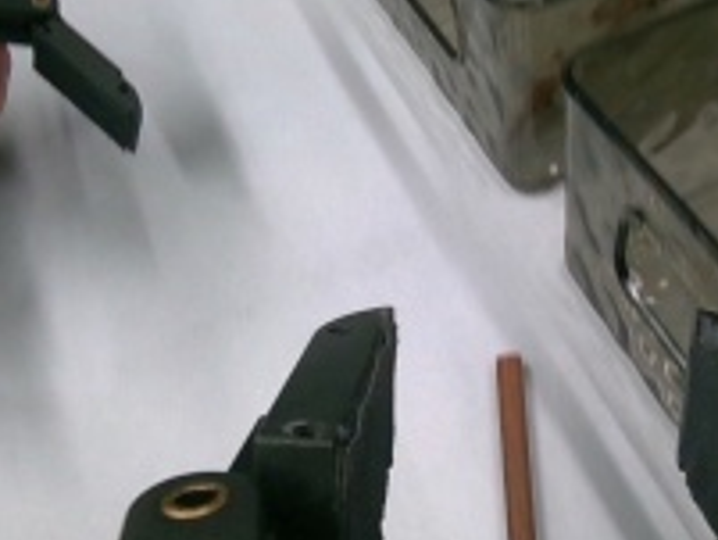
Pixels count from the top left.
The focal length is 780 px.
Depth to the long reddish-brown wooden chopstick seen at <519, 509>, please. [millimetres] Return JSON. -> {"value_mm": 198}
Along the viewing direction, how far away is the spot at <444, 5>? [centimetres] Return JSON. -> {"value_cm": 25.1}
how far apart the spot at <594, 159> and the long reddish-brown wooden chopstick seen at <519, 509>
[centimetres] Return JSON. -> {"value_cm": 9.2}
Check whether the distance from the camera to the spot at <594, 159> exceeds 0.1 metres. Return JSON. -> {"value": true}
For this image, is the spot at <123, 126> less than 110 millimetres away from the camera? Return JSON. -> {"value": false}
